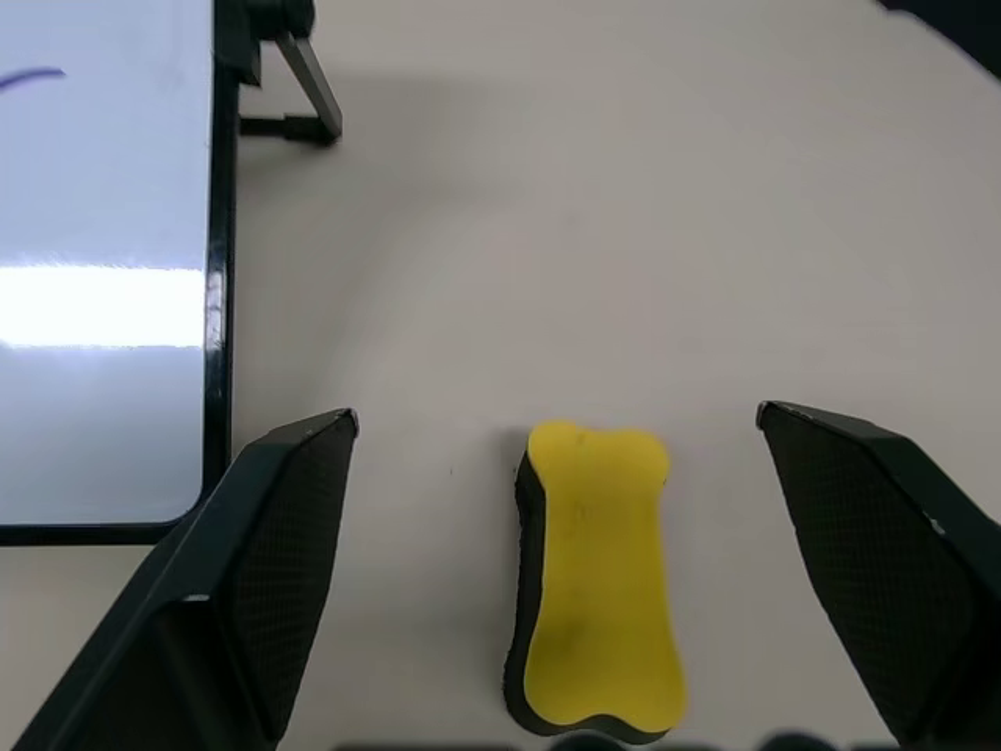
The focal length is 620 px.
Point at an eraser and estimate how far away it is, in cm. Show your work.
Position in the image: (596, 579)
Edge pixels: (517, 578), (667, 586)
Apparent size = √((667 - 517)² + (586 - 578)²) = 150 px
Physical size ≈ 3.8 cm
Distance from the camera = focal length × physical size / apparent size = 620 × 3.8 / 150 = 15.7 cm
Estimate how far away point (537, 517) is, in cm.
15.9
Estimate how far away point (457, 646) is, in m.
0.16
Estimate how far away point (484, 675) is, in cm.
15.7
